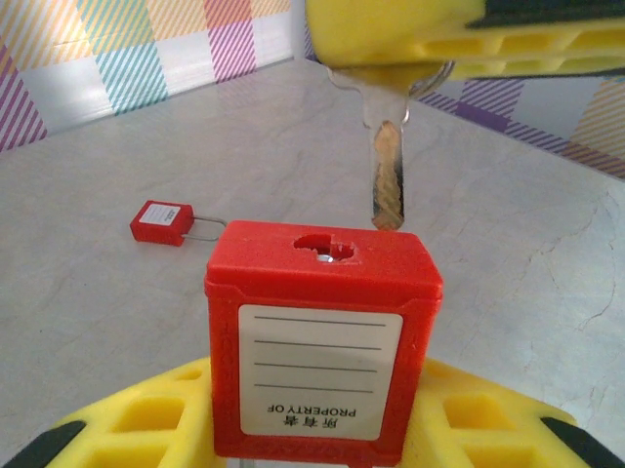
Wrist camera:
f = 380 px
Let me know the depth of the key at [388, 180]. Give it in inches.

3.3

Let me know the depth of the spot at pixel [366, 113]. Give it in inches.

3.3

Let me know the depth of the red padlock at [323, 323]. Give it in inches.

2.4

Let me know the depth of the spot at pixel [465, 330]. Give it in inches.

11.6

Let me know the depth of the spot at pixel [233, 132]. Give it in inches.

20.1

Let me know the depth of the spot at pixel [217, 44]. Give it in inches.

23.9

